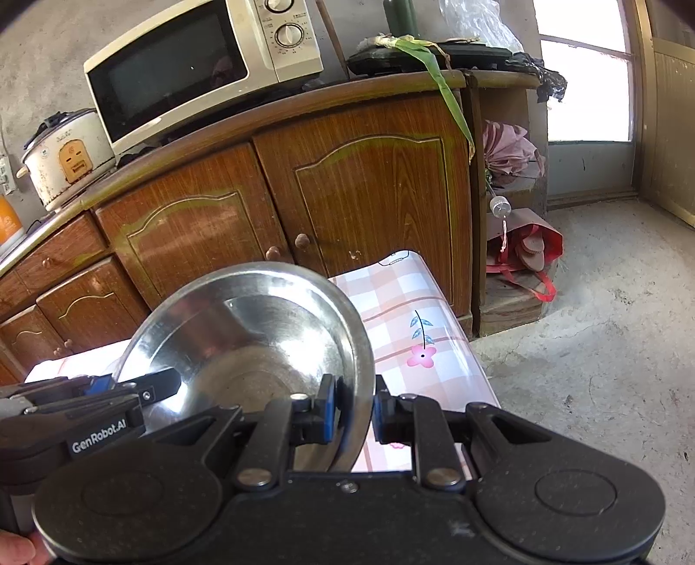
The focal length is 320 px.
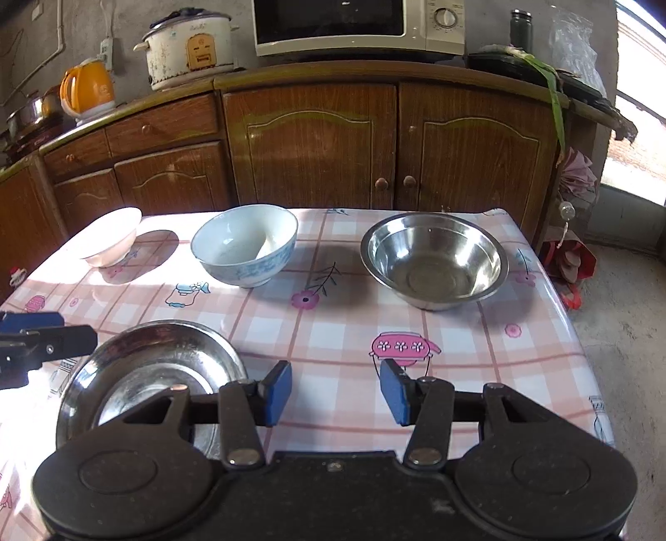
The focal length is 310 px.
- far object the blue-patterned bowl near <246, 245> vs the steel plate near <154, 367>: The blue-patterned bowl
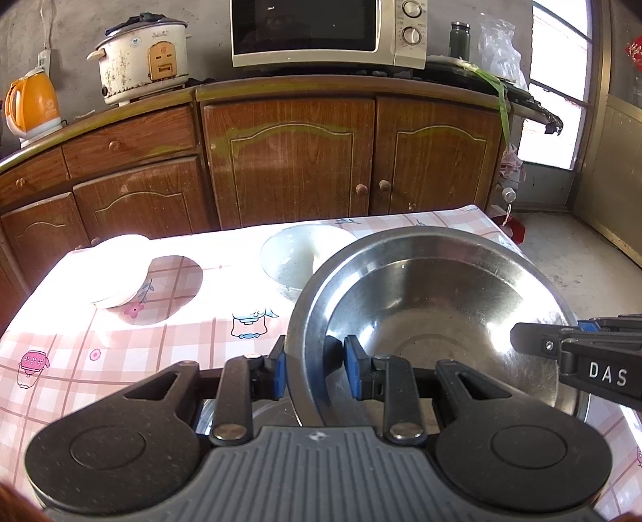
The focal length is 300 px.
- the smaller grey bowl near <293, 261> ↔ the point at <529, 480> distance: 37 cm
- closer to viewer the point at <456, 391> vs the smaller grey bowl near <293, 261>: The point at <456, 391>
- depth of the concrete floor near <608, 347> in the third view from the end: 70 cm
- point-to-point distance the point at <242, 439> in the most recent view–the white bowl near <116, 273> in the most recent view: 46 cm
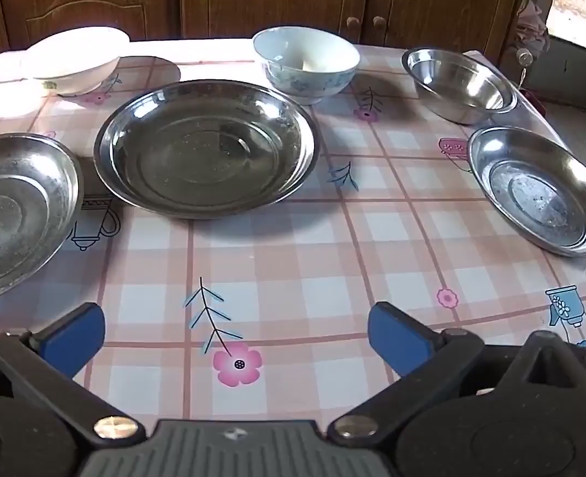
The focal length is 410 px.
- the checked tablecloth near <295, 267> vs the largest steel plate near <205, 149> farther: The largest steel plate
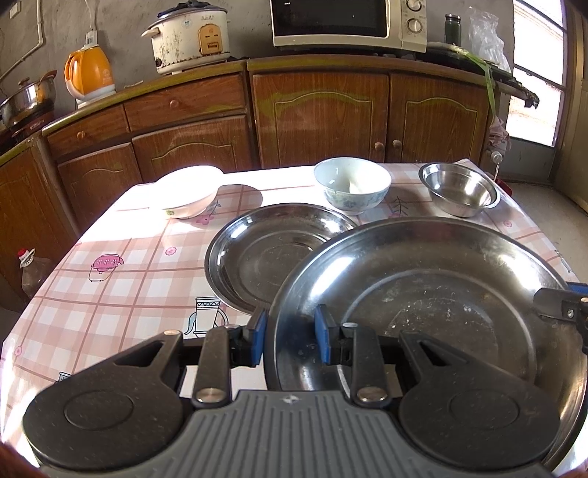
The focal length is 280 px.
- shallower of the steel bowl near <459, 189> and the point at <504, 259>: The point at <504, 259>
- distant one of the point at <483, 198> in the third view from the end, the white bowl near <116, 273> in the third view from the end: The point at <483, 198> in the third view from the end
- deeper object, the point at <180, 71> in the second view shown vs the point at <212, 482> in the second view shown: The point at <180, 71> in the second view shown
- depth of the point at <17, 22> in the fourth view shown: 62 cm
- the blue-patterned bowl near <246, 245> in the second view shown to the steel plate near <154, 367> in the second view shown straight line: 19 cm
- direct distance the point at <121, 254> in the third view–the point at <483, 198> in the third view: 88 cm
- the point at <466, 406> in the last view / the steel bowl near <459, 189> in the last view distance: 54 cm
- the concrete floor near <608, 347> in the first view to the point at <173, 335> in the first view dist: 101 cm
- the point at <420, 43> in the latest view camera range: 57 cm
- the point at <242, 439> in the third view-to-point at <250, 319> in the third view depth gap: 30 cm
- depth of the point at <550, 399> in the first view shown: 66 cm
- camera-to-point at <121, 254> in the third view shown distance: 39 cm
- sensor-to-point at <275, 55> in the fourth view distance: 47 cm
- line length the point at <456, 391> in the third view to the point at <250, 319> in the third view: 31 cm
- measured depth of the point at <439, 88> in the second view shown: 48 cm
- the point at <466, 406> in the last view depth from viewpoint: 5 cm
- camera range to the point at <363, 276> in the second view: 37 cm
